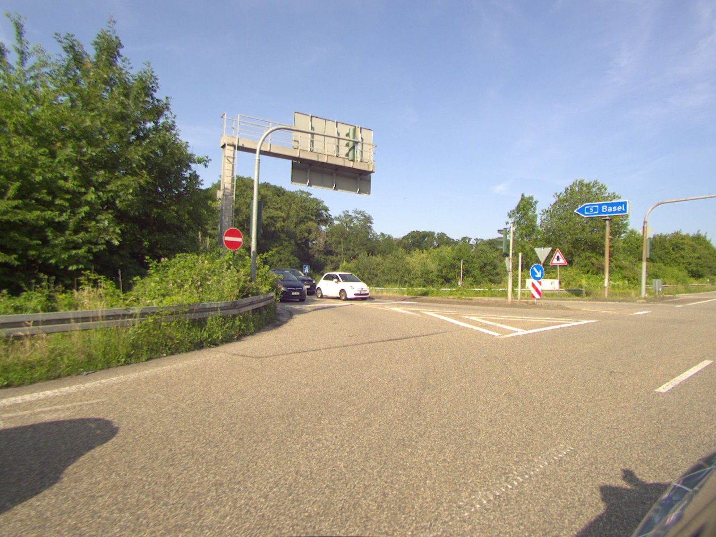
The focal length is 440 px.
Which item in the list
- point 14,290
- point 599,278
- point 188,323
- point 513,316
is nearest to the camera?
point 188,323

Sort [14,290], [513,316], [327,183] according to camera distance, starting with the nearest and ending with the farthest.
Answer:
[14,290]
[513,316]
[327,183]

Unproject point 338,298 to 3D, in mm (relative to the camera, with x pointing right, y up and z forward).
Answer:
(-1083, -1581, 24659)

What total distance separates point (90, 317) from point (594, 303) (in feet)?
73.7

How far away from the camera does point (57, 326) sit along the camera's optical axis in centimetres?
660

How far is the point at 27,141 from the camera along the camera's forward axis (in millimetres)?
10444

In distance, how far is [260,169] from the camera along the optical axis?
13.2 metres

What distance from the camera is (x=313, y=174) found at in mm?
22439

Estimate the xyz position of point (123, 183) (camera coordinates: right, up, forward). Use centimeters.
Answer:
(-566, 197, 1036)

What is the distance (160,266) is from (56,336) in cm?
525

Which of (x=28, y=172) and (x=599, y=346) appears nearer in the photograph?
(x=599, y=346)

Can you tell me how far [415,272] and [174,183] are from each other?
66.4 metres

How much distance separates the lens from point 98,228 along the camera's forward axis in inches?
408

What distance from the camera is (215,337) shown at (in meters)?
9.02

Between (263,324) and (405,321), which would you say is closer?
(263,324)

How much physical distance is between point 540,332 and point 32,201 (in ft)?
41.7

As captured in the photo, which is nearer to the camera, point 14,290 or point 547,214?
point 14,290

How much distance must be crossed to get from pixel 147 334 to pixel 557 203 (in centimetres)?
4778

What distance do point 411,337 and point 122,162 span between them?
9.24 meters

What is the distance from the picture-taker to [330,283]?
24.7 meters

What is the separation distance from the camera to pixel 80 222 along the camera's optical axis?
1092 centimetres

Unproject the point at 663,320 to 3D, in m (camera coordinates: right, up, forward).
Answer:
(9.35, -1.54, 14.30)

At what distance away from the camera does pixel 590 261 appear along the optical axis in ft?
149
